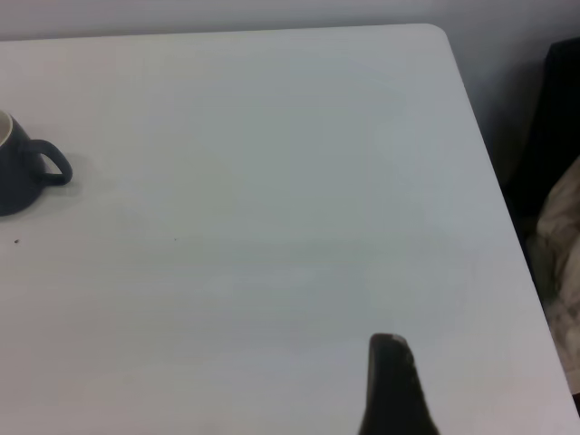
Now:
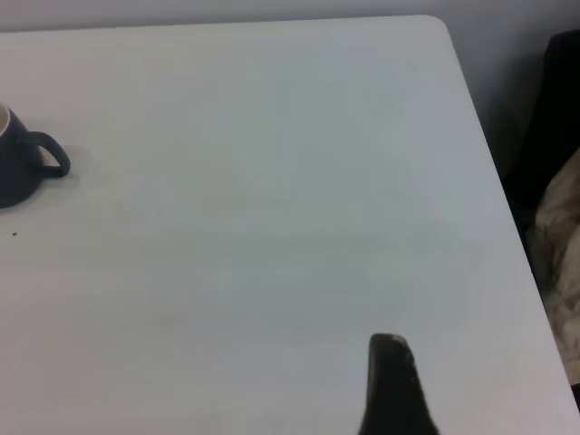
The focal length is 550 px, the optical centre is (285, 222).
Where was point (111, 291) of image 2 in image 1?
[111, 298]
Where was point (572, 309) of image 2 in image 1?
[574, 317]
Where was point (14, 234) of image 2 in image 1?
[16, 241]
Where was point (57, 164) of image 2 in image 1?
[59, 172]
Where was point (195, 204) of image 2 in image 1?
[195, 211]
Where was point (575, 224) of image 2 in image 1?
[576, 231]
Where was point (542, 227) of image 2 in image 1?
[543, 235]
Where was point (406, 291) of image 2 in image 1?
[406, 297]
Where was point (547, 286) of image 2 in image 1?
[549, 294]
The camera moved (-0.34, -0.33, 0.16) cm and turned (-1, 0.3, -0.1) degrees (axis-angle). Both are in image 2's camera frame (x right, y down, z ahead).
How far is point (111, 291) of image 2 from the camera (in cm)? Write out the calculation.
Same point in image 1: (111, 298)
Lens distortion: small
With the camera's turn undone = (111, 298) rotated by (1, -0.3, 0.1) degrees = (108, 288)
Shift in x = 108 − 111 = -3 px, too small to triangulate
Depth by eye ≈ 53.2 cm
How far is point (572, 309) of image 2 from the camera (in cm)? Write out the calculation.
Same point in image 1: (574, 317)
Lens distortion: small
With the camera's turn undone = (574, 317) rotated by (1, -0.3, 0.1) degrees = (569, 307)
Shift in x = 569 − 572 = -3 px, too small to triangulate
Depth by eye ≈ 76.6 cm
